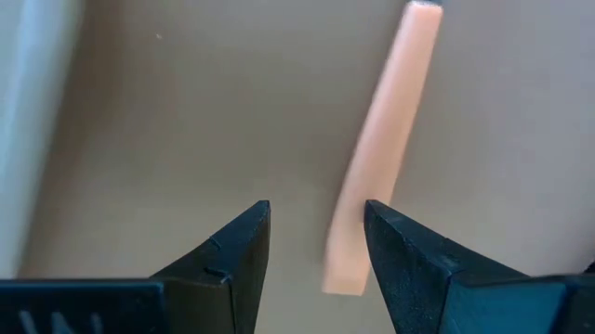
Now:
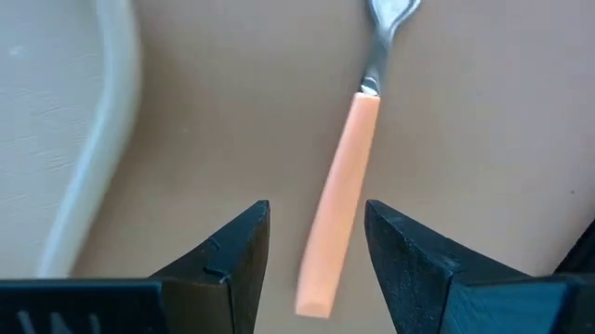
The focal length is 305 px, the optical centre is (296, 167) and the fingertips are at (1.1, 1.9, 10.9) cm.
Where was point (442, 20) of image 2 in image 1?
out of view
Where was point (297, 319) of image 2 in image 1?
[325, 297]
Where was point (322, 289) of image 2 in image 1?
[352, 265]
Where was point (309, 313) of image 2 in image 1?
[338, 290]
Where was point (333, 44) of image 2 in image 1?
out of view
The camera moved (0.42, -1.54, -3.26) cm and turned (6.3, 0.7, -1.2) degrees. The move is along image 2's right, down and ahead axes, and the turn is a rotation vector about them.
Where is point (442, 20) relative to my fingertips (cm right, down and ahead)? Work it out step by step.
Match in image 1: out of view, so can't triangulate
Depth ≈ 12.7 cm
Right of the camera = (x - centre x) * depth / focal length = (442 - 296) * 12.7 / 305 = 6.1 cm
Down from the camera = (y - centre y) * depth / focal length = (20 - 167) * 12.7 / 305 = -6.1 cm
From the fingertips = (right, down, depth) - fingertips = (6.1, -6.1, 12.7) - (1.1, 1.9, 10.9) = (5.0, -8.0, 1.8) cm
Would the fingertips close on that exact spot? no
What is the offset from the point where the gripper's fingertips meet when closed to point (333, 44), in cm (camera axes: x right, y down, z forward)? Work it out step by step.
Match in image 1: out of view, so can't triangulate
Depth ≈ 12.9 cm
Right of the camera = (x - centre x) * depth / focal length = (333 - 296) * 12.9 / 305 = 1.6 cm
Down from the camera = (y - centre y) * depth / focal length = (44 - 167) * 12.9 / 305 = -5.2 cm
From the fingertips = (right, down, depth) - fingertips = (1.6, -5.2, 12.9) - (1.1, 1.9, 10.9) = (0.5, -7.1, 2.0) cm
Would the fingertips close on that exact spot? no
